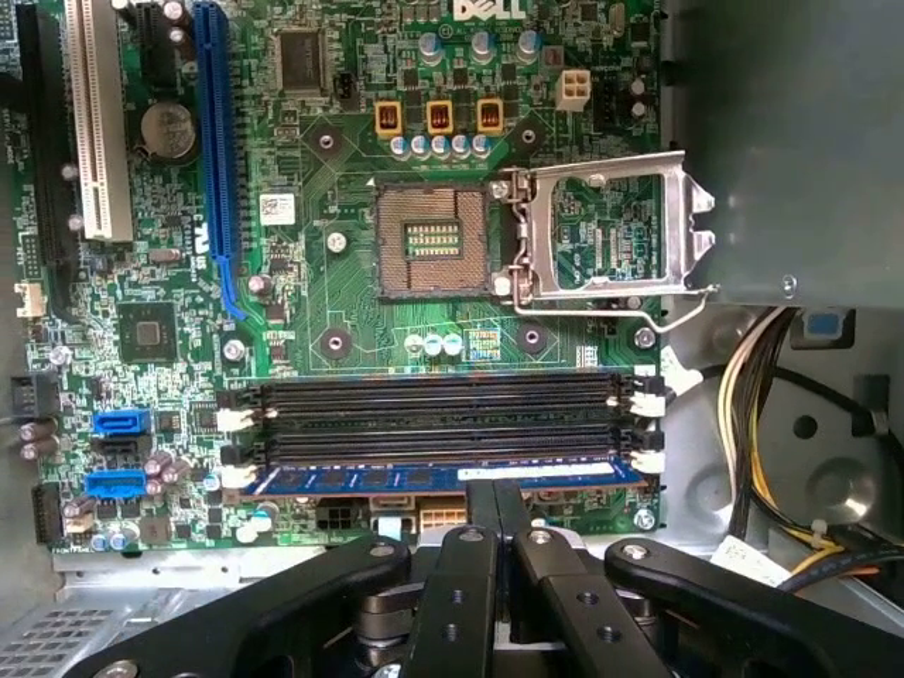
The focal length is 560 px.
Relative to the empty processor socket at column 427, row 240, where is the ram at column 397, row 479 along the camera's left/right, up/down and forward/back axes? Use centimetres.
1.0 centimetres left, 8.7 centimetres down, 1.2 centimetres back
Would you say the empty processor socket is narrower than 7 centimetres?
yes
